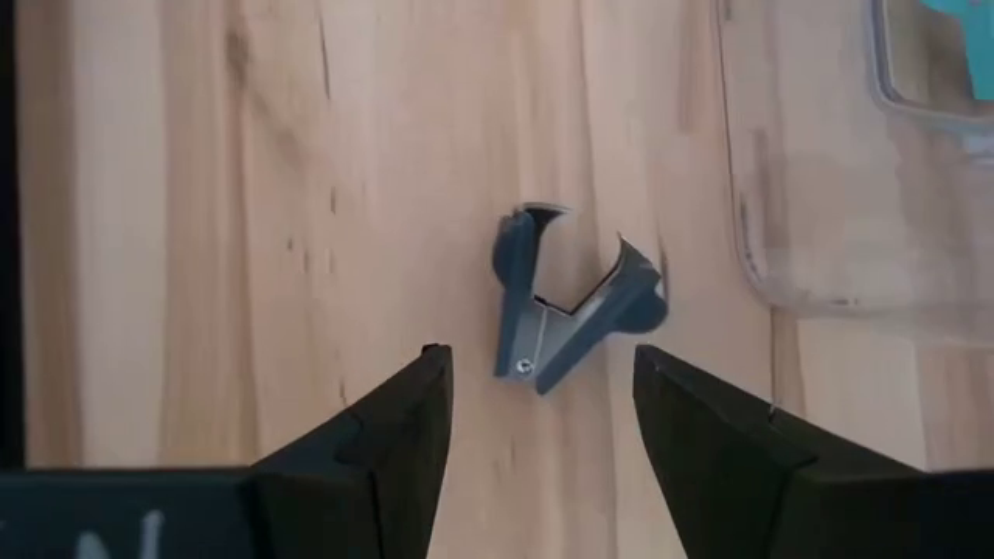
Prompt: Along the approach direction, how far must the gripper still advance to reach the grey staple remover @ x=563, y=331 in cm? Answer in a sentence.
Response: The gripper's remaining advance to be level with the grey staple remover @ x=563, y=331 is 4.1 cm.

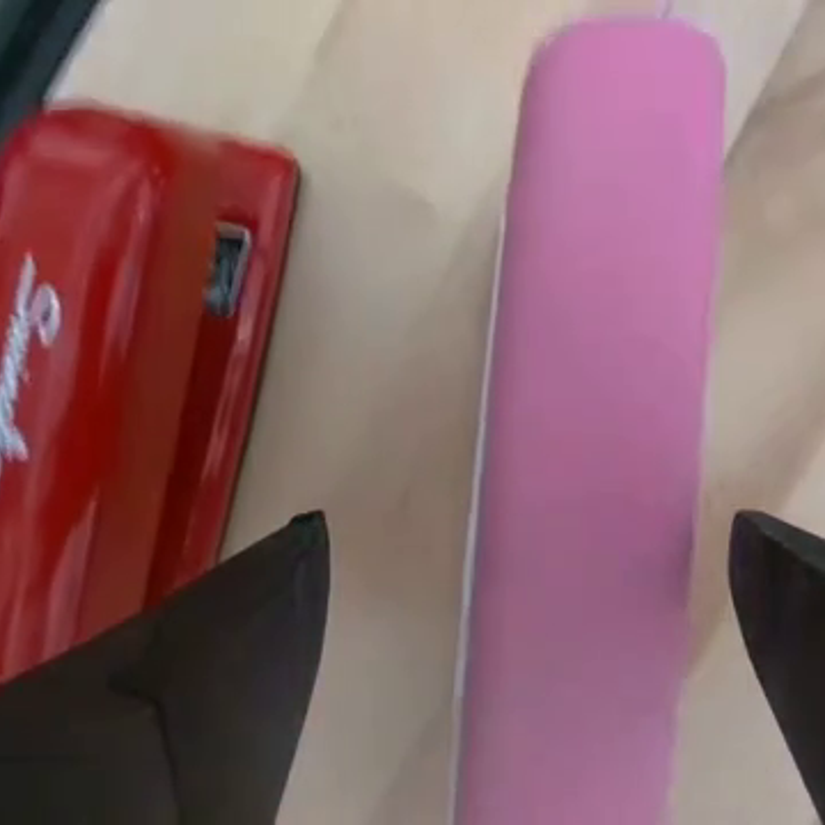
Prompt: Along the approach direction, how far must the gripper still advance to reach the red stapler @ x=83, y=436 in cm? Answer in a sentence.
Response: The gripper's remaining advance to be level with the red stapler @ x=83, y=436 is 1.0 cm.

